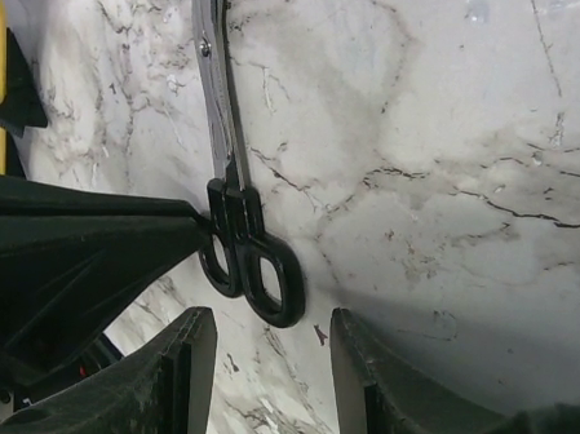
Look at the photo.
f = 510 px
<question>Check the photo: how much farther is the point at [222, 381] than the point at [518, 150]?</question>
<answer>0.152 m</answer>
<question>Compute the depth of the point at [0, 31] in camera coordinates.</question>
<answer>0.269 m</answer>
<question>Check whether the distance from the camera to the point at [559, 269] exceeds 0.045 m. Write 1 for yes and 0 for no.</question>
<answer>1</answer>
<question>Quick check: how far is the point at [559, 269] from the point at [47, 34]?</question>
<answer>0.294 m</answer>
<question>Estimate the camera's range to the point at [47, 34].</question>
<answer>0.290 m</answer>
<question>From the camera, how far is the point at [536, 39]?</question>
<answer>0.085 m</answer>
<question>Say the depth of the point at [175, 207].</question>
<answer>0.195 m</answer>
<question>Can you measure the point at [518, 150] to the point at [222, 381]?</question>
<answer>0.193 m</answer>
